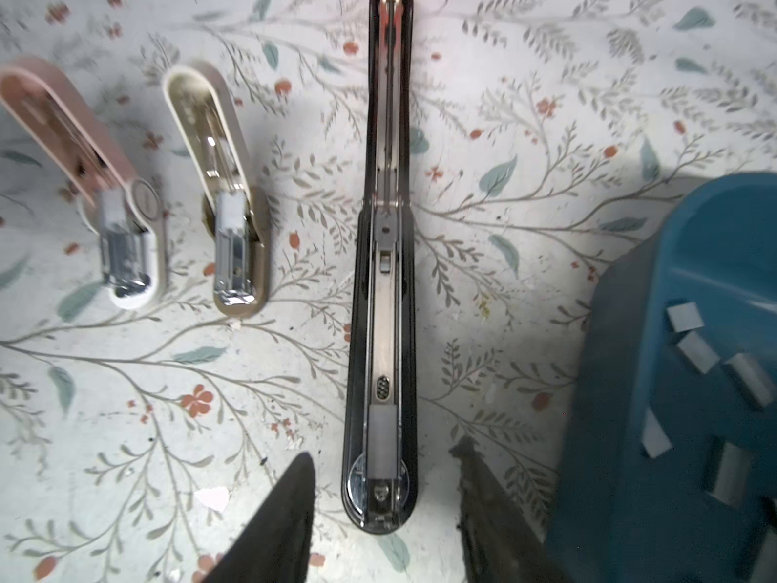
(1) Could the gripper sweep through the whole left half of the photo and hit the part of the blue tray at column 611, row 402?
1. no
2. yes
Solution: 1
(2) Which way should the gripper drift, right or left, to steer clear of the blue tray at column 611, row 402?
1. right
2. left
Solution: 2
